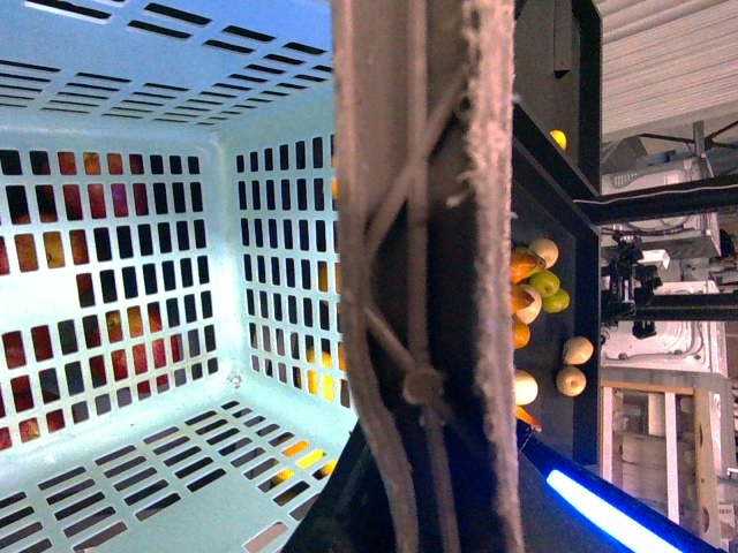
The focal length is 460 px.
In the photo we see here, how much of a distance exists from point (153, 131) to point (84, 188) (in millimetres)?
56

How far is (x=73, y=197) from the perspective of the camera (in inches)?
10.86

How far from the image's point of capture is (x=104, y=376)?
305 mm

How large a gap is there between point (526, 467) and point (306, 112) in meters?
0.244

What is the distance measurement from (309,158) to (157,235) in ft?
0.399

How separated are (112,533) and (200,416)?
0.344 ft

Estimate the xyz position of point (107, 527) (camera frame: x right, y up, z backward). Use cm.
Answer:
(-13.9, -13.1, -24.2)

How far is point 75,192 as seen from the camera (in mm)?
276

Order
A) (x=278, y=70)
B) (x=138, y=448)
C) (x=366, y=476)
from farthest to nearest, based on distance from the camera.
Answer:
(x=138, y=448), (x=278, y=70), (x=366, y=476)

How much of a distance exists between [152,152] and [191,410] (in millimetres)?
188

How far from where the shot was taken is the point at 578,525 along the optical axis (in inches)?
2.59

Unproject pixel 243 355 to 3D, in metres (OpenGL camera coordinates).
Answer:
(-0.100, -0.059, -0.371)

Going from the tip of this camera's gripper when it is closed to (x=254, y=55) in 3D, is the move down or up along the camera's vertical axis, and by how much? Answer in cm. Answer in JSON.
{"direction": "up", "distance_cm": 11.9}

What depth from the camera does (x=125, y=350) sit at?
0.311 metres

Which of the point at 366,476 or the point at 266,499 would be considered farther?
the point at 266,499

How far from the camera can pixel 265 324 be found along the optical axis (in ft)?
1.142

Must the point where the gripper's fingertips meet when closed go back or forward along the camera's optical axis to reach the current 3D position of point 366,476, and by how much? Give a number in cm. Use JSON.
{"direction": "back", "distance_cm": 2.5}

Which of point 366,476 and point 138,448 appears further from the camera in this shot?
point 138,448

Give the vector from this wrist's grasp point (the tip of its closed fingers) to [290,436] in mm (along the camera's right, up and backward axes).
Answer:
(-64, -87, -222)

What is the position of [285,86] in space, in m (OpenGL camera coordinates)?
(-0.045, 0.105, -0.248)

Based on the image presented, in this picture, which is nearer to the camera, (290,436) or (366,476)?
(366,476)

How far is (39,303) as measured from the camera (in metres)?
0.272

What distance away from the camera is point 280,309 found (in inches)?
13.33

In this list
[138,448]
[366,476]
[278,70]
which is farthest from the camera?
[138,448]

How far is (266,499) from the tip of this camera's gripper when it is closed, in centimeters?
20.3

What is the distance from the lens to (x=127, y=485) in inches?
10.80

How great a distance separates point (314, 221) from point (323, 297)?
1.97 inches
